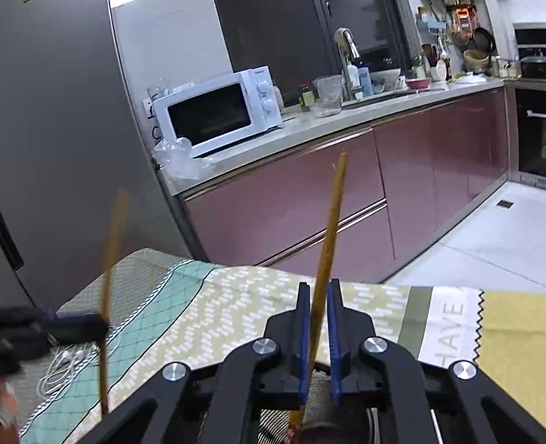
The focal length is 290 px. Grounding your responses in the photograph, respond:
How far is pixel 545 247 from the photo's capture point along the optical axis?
99.8 centimetres

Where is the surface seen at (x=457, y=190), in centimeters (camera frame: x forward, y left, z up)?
(137.3, -102.2, 17.9)

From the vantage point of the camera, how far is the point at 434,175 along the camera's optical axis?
4.091 feet

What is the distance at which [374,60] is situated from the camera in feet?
5.81

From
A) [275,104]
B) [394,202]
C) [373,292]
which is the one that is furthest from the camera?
[394,202]

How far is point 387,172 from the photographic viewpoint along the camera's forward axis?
1101 mm

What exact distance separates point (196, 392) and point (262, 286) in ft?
0.93

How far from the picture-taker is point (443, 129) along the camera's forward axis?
1.19 meters

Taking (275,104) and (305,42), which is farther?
(305,42)

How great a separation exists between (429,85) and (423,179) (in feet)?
2.37

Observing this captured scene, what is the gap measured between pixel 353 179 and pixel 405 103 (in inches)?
16.39

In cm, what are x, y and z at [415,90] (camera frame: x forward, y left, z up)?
(141.6, -80.9, 78.2)

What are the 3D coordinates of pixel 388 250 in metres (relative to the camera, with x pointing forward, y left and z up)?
(1.229, -0.517, -0.130)

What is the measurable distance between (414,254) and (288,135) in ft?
2.98

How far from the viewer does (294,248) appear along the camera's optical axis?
3.339 feet

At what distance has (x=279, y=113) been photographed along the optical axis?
1.08 metres

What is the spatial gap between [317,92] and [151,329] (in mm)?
1507

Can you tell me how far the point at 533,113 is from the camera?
1249 mm

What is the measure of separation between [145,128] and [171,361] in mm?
1188

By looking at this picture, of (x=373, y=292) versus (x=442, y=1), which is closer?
(x=373, y=292)

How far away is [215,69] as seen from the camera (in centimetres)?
125.7

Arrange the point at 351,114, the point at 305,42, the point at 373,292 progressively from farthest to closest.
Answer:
the point at 305,42, the point at 351,114, the point at 373,292

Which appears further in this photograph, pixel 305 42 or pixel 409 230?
pixel 305 42
